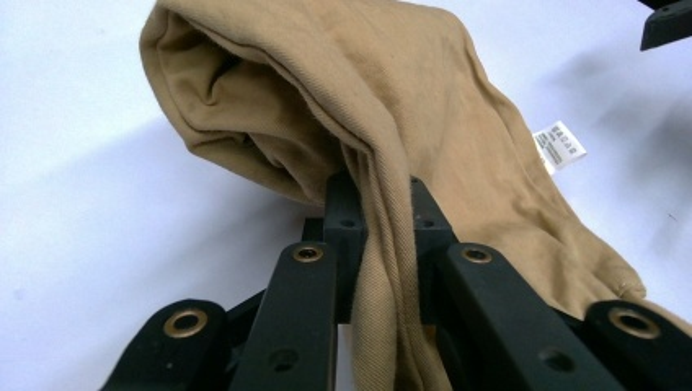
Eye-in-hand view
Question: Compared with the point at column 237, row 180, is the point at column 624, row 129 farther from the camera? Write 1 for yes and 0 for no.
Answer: 1

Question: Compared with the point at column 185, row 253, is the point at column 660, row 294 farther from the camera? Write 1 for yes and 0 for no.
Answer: 1

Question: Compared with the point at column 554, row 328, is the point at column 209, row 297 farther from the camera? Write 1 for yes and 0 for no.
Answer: 1

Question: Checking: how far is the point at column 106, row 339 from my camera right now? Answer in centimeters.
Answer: Approx. 11.7 cm.

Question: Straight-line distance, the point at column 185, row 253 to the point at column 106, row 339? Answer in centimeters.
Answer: Approx. 3.7 cm.

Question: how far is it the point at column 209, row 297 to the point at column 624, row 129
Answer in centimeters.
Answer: Approx. 28.9 cm.

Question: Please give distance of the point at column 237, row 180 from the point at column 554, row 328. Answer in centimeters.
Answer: Approx. 13.6 cm.

